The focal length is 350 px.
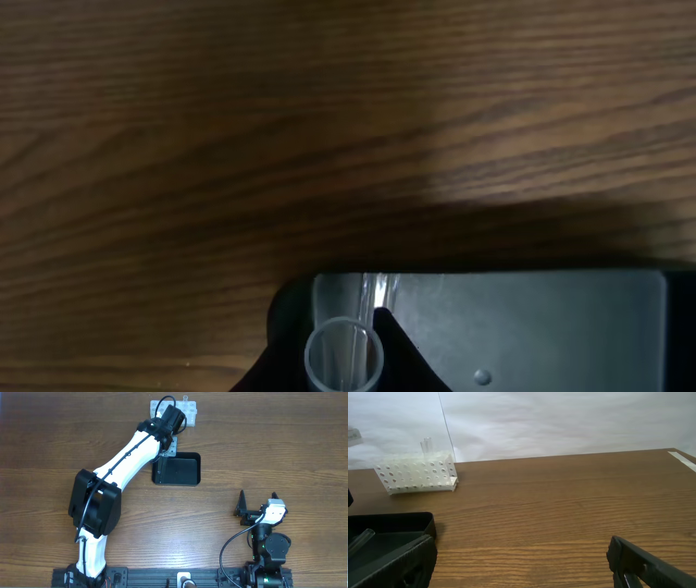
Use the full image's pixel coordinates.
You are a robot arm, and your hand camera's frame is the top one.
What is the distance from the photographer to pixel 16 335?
194 mm

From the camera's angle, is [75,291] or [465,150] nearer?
[465,150]

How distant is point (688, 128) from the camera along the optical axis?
16.2 centimetres

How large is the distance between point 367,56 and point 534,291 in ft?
0.453

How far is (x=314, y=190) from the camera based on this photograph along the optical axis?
173 millimetres

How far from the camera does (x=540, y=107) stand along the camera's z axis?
165 millimetres

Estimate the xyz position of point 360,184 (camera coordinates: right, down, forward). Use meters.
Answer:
(0.010, -0.006, 0.171)

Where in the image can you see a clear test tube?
(343, 354)

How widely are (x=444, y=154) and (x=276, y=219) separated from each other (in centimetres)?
8.7

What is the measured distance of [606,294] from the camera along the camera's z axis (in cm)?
16.3

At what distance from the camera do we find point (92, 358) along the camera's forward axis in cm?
19.0

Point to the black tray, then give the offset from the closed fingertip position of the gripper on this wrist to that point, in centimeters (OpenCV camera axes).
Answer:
(543, 316), offset (9.7, 2.1, 7.0)

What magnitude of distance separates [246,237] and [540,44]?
0.169 meters

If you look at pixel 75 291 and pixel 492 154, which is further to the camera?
pixel 75 291

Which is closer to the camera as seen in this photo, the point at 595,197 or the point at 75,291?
the point at 595,197

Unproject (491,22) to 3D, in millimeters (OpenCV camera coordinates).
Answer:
(72, -83, 166)

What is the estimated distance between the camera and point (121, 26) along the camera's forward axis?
180 mm

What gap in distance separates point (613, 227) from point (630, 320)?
4.4cm

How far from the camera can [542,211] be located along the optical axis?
0.540 ft
